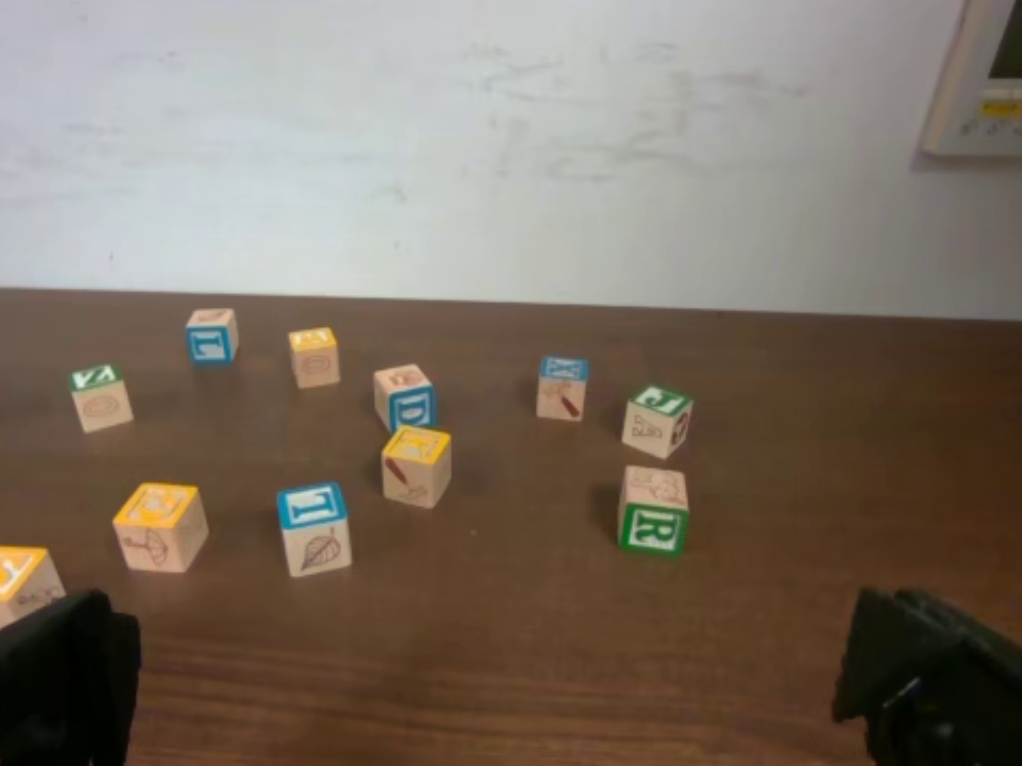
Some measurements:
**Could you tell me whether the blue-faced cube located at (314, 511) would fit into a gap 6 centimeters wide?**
Yes

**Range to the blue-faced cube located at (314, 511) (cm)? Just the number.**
32.9

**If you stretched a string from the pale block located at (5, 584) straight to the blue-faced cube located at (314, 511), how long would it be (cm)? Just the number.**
13.0

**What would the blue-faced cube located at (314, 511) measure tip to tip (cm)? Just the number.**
4.2

